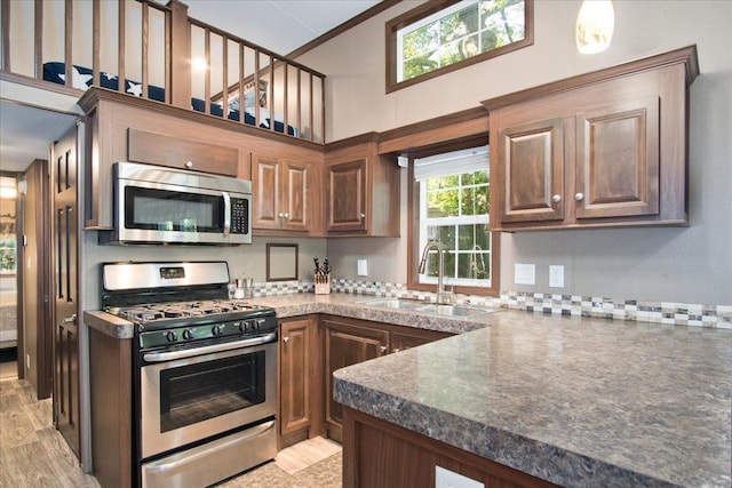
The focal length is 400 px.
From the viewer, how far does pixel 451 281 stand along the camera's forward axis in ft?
9.51

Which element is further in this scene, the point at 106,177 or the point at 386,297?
the point at 386,297

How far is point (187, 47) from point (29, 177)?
8.22ft

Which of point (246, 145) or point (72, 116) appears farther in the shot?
point (246, 145)

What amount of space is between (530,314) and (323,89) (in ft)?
9.00

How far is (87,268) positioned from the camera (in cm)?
242

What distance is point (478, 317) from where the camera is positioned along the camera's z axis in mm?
2148

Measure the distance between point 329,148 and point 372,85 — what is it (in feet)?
2.10

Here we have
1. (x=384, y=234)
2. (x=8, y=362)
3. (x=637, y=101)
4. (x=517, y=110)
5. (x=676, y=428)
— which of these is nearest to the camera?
(x=676, y=428)

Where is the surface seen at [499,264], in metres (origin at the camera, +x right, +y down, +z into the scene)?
(0.86, 0.13, 2.58)

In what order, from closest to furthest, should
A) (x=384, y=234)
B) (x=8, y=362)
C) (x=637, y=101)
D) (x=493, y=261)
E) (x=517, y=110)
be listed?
(x=637, y=101) → (x=517, y=110) → (x=493, y=261) → (x=384, y=234) → (x=8, y=362)

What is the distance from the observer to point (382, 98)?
3.29 m

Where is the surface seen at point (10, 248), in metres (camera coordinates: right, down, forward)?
(-4.63, 0.06, 5.20)

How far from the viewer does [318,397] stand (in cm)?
283

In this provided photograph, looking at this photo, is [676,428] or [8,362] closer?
[676,428]

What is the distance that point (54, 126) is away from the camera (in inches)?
103

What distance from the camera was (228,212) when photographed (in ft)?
8.75

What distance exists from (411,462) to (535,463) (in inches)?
12.7

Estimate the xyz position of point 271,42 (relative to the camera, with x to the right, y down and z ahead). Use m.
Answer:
(-0.92, -1.97, 3.90)

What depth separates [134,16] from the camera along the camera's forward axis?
337cm

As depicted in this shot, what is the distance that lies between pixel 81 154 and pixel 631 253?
3.17 m

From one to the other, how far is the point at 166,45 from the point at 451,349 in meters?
2.55

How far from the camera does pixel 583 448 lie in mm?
652
